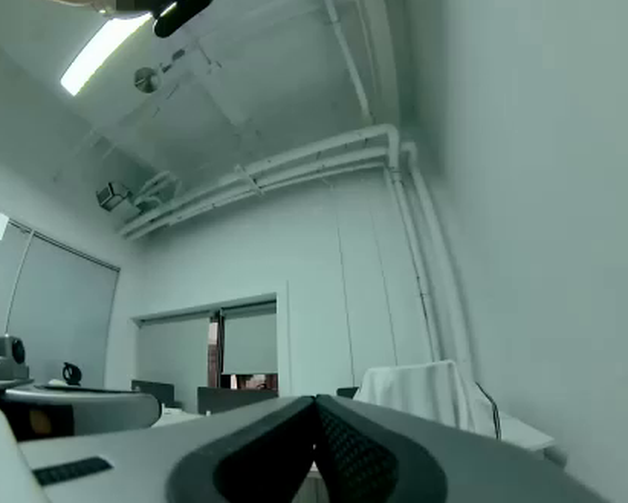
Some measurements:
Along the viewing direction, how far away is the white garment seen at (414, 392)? 0.55 meters.
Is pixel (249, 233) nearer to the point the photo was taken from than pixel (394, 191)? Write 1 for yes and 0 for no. 0
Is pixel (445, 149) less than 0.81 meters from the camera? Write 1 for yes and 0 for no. 0
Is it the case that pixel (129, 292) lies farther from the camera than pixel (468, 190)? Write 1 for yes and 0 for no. 1
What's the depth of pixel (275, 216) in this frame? 2.22 meters.
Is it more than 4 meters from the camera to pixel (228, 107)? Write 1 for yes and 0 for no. 0
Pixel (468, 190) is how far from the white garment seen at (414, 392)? 1.41 meters.
